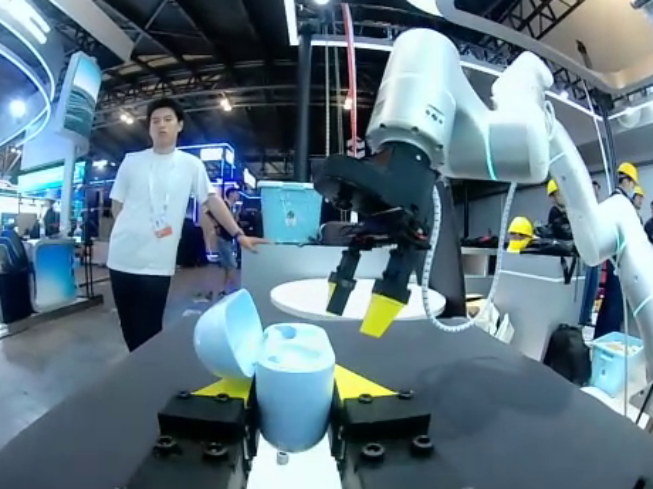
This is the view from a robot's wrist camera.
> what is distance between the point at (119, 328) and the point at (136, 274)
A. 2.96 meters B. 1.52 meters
B
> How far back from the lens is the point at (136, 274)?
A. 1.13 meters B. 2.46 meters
A
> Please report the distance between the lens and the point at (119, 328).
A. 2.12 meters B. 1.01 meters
A
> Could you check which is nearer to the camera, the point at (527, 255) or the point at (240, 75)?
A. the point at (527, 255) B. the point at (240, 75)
A
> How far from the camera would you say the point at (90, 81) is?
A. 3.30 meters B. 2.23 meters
B
